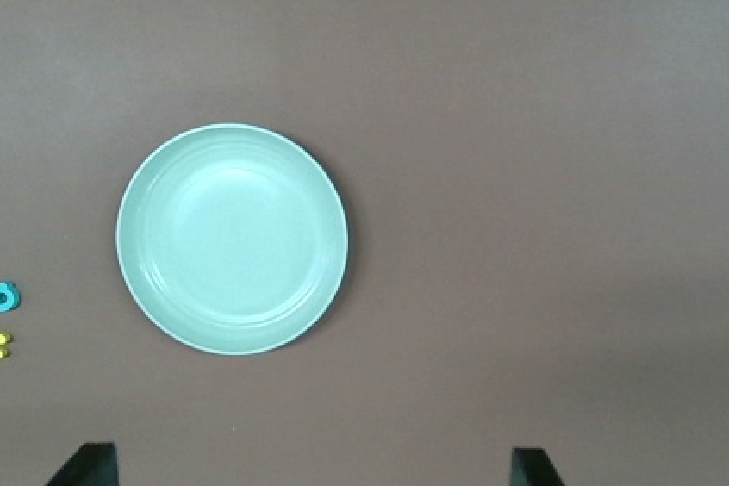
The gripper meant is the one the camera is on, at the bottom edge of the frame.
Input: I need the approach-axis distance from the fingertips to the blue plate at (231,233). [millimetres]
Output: approx. 426 millimeters
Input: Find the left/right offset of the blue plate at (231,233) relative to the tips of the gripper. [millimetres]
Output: left 102 millimeters
